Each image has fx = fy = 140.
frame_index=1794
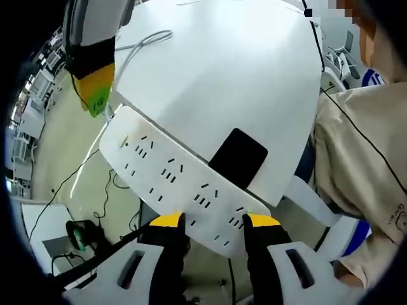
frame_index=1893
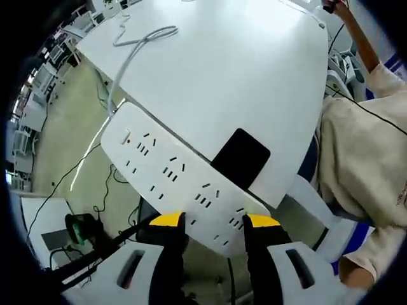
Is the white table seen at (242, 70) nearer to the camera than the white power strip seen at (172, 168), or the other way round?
the white power strip

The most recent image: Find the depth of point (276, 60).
approximately 0.182 m

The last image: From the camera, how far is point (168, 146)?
approximately 0.131 m

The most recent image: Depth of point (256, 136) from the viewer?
approximately 0.150 m

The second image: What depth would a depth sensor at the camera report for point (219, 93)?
approximately 0.159 m

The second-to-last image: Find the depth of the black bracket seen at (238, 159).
approximately 0.145 m

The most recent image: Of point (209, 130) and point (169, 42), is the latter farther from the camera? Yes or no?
yes

